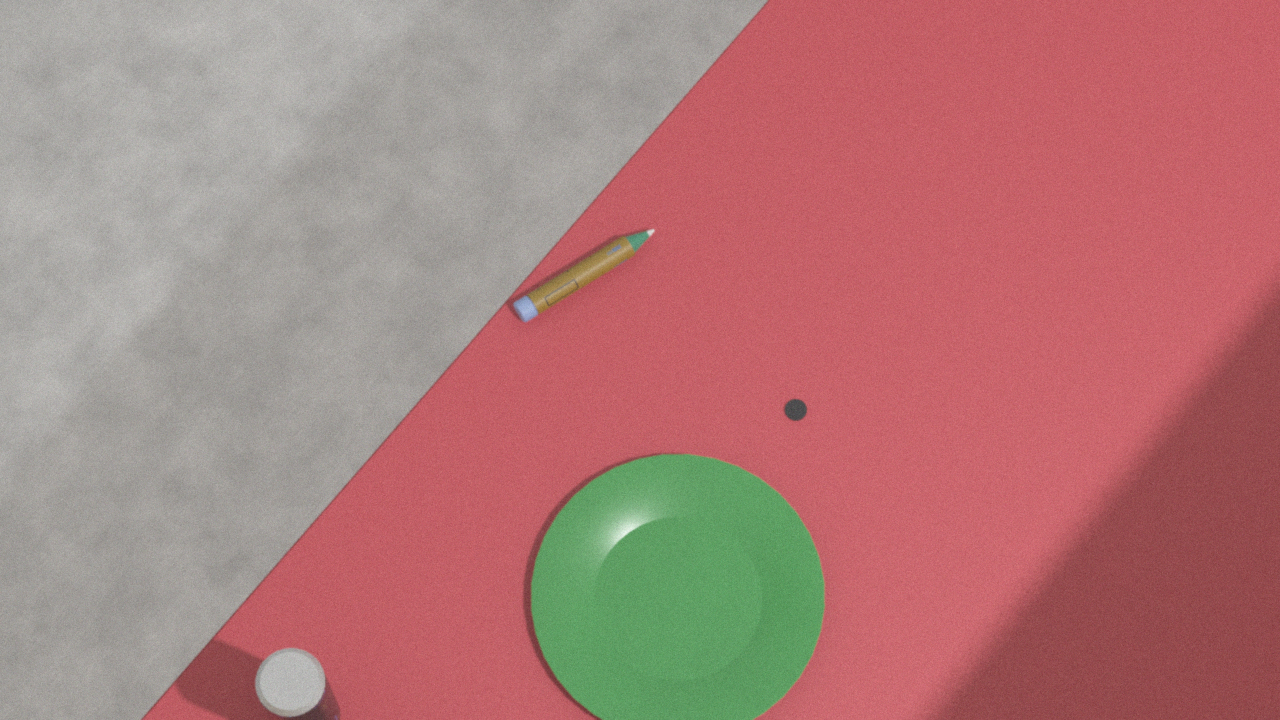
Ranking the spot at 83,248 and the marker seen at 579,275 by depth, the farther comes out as the spot at 83,248.
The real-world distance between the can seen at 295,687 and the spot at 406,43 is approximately 1.2 m.
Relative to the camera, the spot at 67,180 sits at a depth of 3.7 m.
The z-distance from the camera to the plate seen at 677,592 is 2.8 m.
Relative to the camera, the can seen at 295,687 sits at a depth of 2.7 m.
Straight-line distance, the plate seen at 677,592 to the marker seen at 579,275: 0.3 m.
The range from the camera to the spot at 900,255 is 2.9 m.
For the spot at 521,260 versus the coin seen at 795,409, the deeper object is the spot at 521,260.
